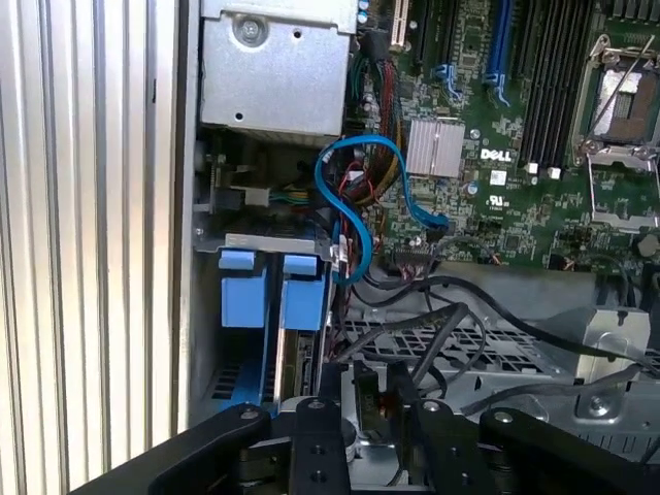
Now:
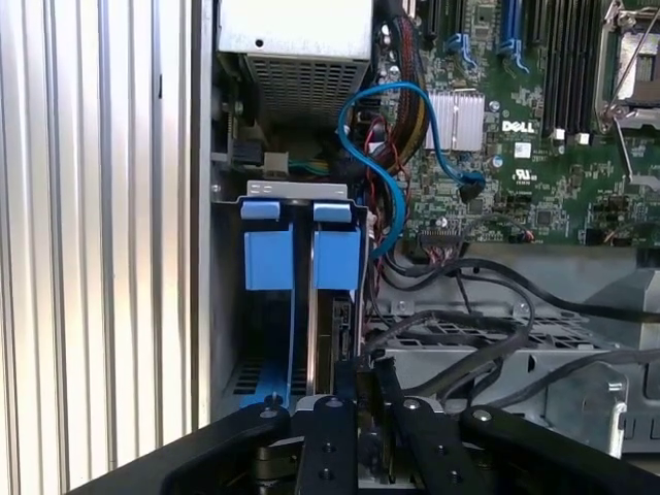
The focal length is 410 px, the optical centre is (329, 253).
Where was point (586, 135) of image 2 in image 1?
[557, 170]
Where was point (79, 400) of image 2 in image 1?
[76, 381]
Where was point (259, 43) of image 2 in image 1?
[239, 116]
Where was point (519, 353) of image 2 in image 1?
[468, 374]
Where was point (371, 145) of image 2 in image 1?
[352, 174]
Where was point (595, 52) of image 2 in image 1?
[577, 87]
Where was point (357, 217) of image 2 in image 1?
[322, 268]
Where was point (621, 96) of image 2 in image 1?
[597, 131]
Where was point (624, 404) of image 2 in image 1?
hidden
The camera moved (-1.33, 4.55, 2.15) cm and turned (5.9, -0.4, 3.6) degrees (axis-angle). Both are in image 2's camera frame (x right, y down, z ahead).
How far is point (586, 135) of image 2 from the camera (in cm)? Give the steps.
Match in image 1: (557, 170)
Lens distortion: small
Corrected for the turn = (557, 170) rotated by (-5.9, 0.4, -3.6) degrees = (553, 199)
Shift in y = 199 - 135 = 64 px
Pixels from centre = 199 - 253 = -54 px
Depth = (focal length * move down - pixels from centre * move ahead) / shift = (410 * 4.55 - (-54) * 2.15) / 64 = (1865.5 - (-116.1)) / 64 = 1981.6 / 64 = 31.0 cm
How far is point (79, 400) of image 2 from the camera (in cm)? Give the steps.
Match in image 1: (76, 381)
Lens distortion: small
Corrected for the turn = (76, 381) rotated by (-5.9, 0.4, -3.6) degrees = (80, 445)
Shift in y = 445 - 400 = 45 px
Pixels from centre = 445 - 253 = 192 px
Depth = (focal length * move down - pixels from centre * move ahead) / shift = (410 * 4.55 - 192 * 2.15) / 45 = (1865.5 - 412.8) / 45 = 1452.7 / 45 = 32.3 cm
